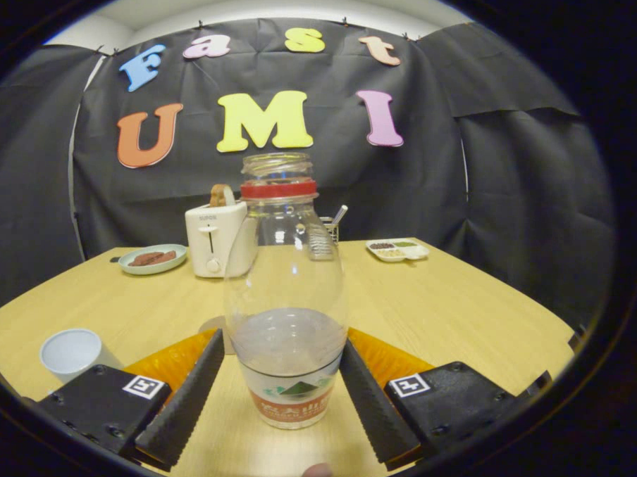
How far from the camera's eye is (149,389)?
5.0cm

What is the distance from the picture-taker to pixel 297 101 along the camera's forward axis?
70.2 centimetres

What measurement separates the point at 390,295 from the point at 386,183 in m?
0.569

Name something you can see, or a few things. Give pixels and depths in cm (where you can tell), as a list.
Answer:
- light green plate [153,258]: 46.1 cm
- clear plastic bottle [286,290]
- small white tray [399,249]: 54.3 cm
- table [454,312]: 29.0 cm
- white cup [71,352]
- white toaster [214,238]: 41.2 cm

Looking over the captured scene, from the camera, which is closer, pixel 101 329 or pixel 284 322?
pixel 284 322

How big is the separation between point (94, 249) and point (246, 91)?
3.322 feet

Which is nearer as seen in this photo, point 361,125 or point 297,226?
point 297,226

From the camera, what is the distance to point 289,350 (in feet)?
0.312

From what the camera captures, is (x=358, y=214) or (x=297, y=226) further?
(x=358, y=214)

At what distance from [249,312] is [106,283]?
45.6 centimetres

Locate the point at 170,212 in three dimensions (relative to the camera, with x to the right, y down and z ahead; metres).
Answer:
(-0.508, -0.111, 0.683)

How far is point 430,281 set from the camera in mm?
384

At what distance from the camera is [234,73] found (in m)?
0.647

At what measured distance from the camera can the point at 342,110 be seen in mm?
726

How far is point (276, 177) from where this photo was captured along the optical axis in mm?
97

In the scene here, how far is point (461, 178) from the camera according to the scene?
0.843 meters

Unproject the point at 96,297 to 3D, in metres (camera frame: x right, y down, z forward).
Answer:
(-0.391, 0.125, 0.257)

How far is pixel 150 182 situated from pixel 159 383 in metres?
0.862
